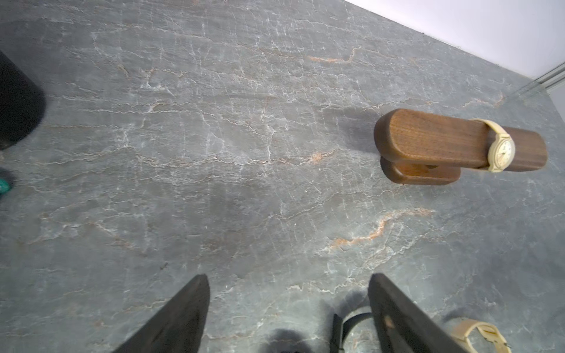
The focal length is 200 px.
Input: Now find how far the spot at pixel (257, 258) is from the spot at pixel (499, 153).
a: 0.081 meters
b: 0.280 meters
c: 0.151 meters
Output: b: 0.280 meters
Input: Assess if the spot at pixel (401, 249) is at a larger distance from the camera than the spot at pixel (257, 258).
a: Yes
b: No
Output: a: Yes
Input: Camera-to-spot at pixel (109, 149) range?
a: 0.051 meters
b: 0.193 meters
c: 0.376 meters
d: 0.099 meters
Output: b: 0.193 meters
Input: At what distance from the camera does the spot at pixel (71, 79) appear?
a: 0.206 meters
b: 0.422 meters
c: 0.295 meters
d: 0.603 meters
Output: a: 0.206 meters
